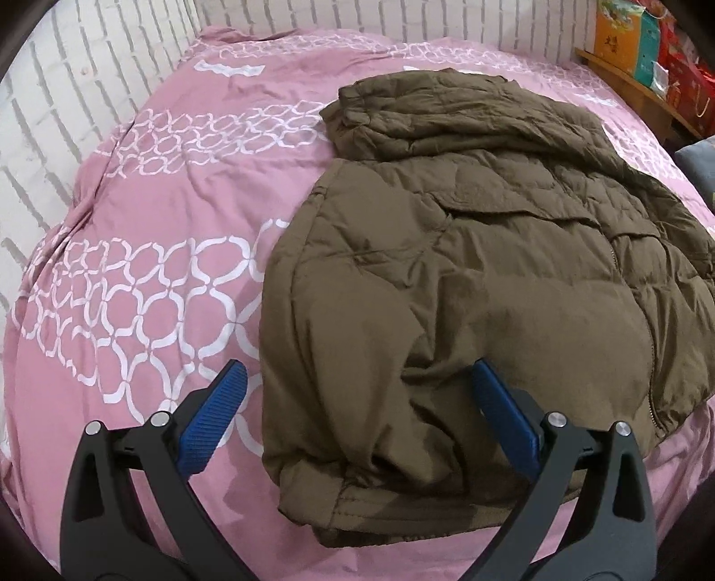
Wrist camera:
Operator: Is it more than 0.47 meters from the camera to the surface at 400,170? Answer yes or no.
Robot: no
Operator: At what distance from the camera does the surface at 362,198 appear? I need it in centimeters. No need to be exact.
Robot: 18 centimeters
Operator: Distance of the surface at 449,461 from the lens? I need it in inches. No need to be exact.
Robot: 4 inches
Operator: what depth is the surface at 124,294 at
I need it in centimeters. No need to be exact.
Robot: 24 centimeters
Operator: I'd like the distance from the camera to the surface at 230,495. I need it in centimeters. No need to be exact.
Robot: 14 centimeters
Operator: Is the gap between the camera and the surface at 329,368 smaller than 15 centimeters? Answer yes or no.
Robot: yes
